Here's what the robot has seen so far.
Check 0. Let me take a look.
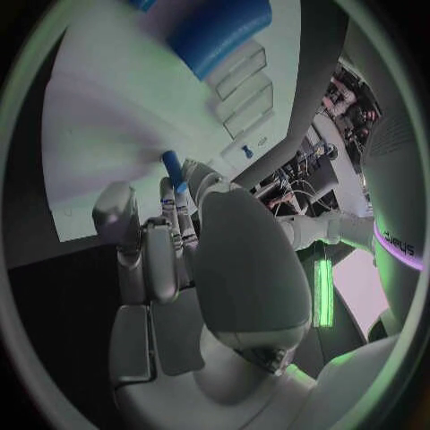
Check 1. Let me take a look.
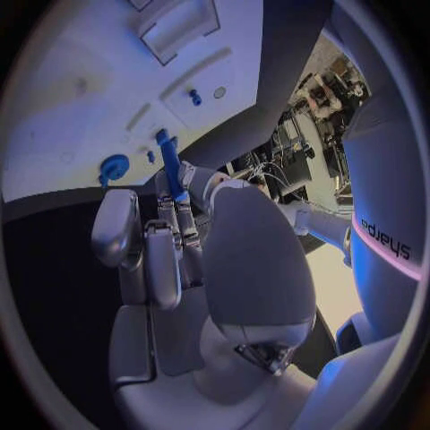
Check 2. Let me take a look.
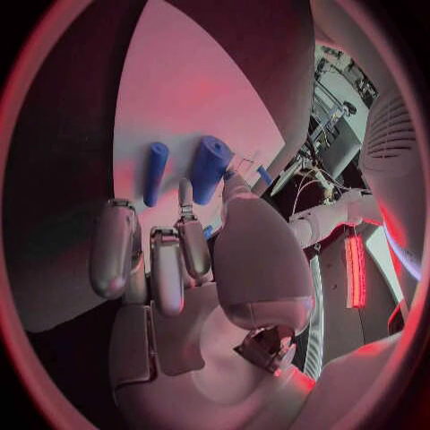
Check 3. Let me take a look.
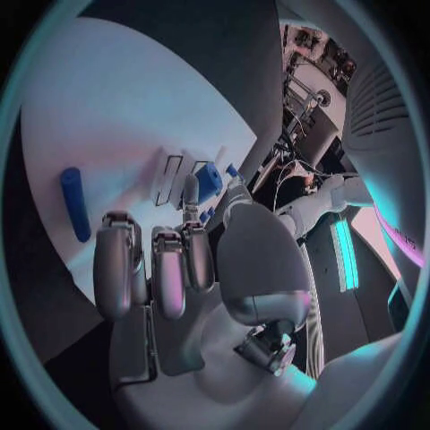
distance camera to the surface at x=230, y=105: 0.14 m
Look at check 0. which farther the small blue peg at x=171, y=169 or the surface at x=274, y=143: The surface at x=274, y=143
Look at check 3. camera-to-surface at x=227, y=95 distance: 0.12 m
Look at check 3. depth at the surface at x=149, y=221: 0.16 m
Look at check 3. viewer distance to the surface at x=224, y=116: 0.14 m
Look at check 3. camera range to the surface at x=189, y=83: 0.08 m
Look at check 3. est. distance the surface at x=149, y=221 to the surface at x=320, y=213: 0.54 m
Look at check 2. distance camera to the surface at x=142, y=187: 0.10 m
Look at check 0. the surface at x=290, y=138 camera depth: 0.32 m
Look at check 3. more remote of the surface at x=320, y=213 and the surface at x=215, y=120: The surface at x=320, y=213
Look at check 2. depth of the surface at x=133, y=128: 0.06 m
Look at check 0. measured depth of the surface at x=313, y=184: 1.16 m
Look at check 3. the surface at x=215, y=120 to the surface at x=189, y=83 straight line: 0.06 m
